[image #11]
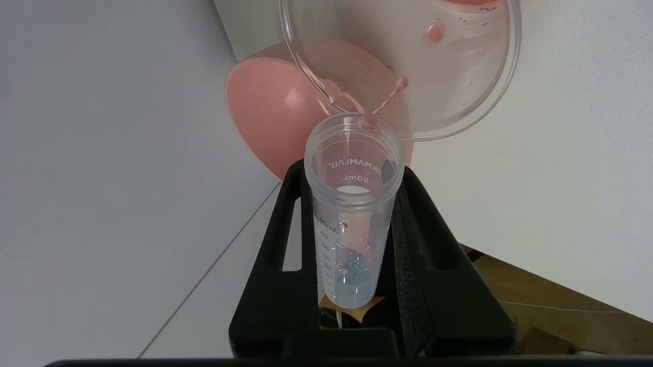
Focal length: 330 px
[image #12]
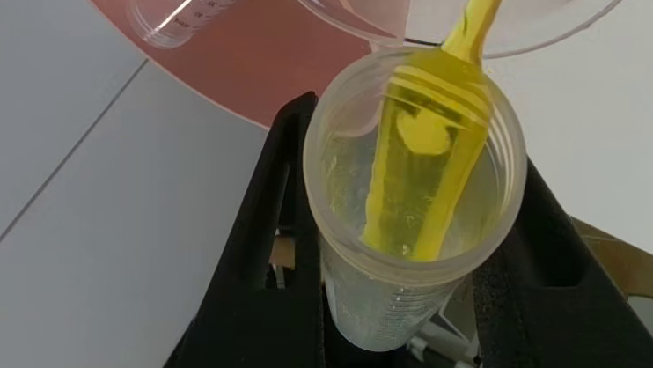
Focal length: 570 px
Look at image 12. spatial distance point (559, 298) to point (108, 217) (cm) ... 44
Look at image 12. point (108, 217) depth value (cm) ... 46
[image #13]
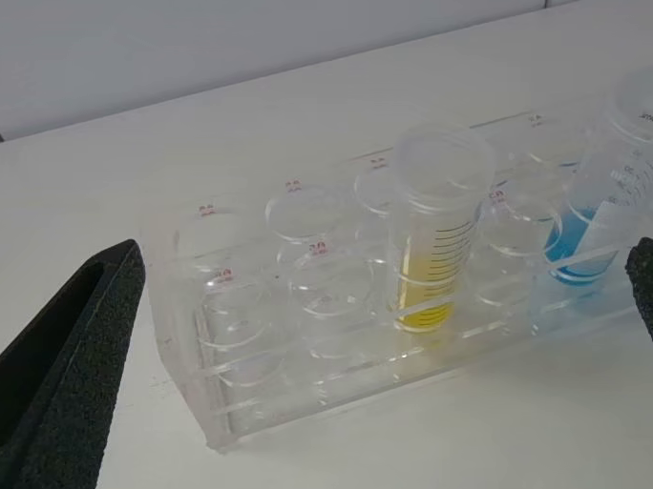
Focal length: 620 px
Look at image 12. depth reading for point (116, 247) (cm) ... 49
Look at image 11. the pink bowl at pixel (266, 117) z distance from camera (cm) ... 29
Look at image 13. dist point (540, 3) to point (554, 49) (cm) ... 6
